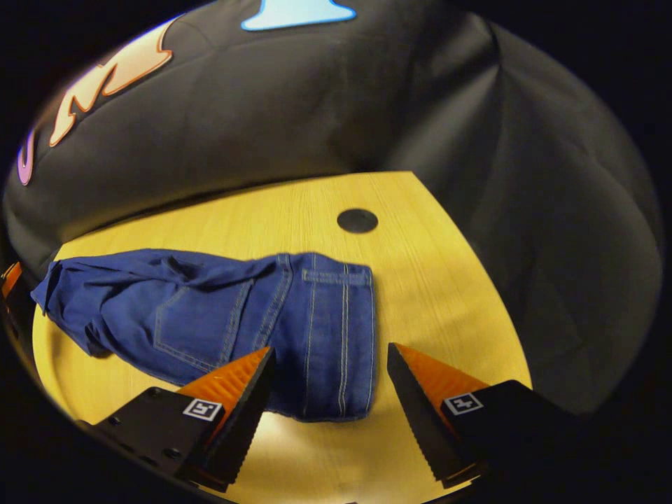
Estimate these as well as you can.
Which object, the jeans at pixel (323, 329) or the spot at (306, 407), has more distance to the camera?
The jeans at pixel (323, 329) is deeper.
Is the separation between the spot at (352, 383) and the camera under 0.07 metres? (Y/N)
N.
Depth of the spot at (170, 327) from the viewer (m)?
About 0.181 metres from the camera.
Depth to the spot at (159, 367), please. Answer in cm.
Estimated at 14.7 centimetres.
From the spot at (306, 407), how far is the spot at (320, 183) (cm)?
Roughly 36.6 centimetres in a straight line.
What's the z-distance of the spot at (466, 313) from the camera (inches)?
Close to 8.1 inches.
